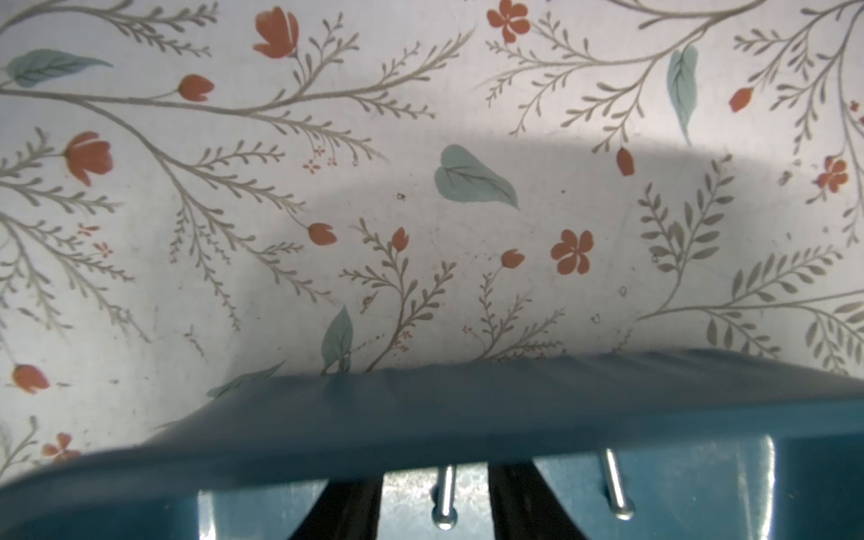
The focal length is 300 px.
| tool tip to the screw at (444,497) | 3.3 centimetres |
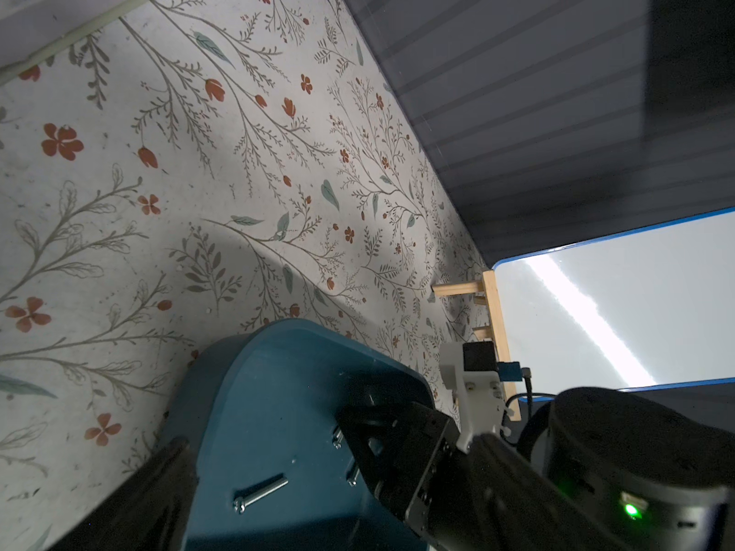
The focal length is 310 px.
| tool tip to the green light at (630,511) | 11.9 centimetres |
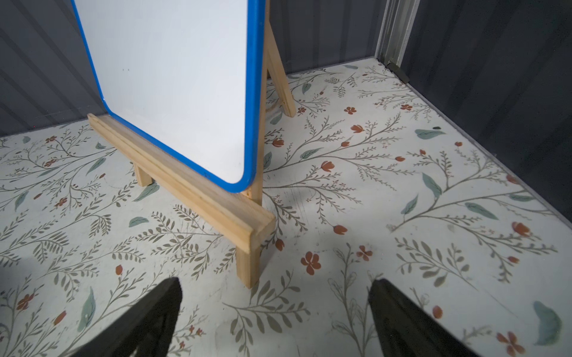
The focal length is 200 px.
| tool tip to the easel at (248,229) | 3.0 centimetres |
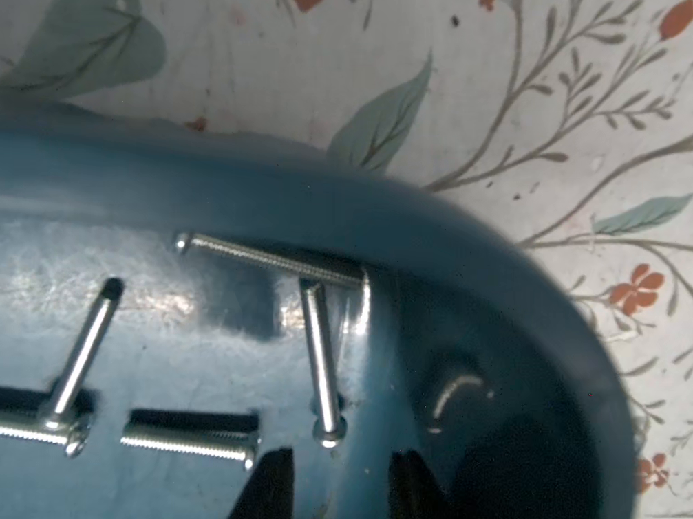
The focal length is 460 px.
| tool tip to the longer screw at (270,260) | 4.5 centimetres |
